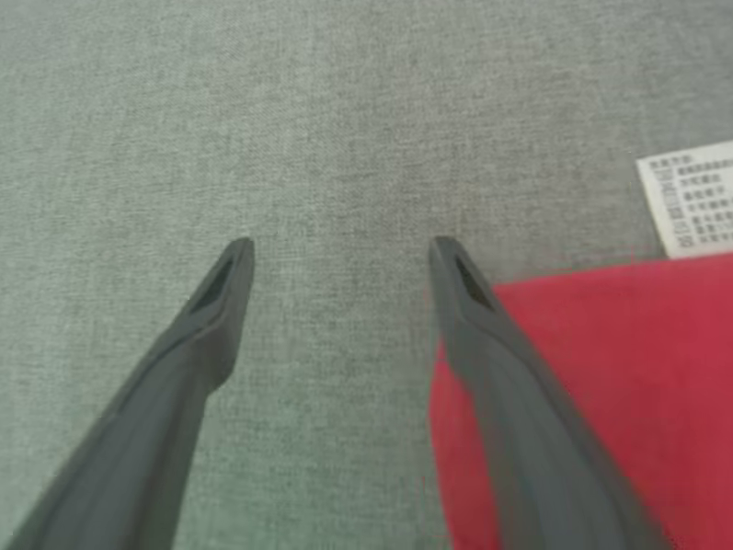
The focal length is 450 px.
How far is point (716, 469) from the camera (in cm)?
8.5
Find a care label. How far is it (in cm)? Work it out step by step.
Location: (714, 195)
Edges: (703, 145), (724, 252)
Size in pixels = sqrt((724 - 703)**2 + (252 - 145)**2) = 109 px
True size ~ 2.5 cm
Distance from the camera = focal length * true size / size in pixels = 450 * 2.5 / 109 = 10.3 cm
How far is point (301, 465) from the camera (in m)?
0.11
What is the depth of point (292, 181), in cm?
12.4
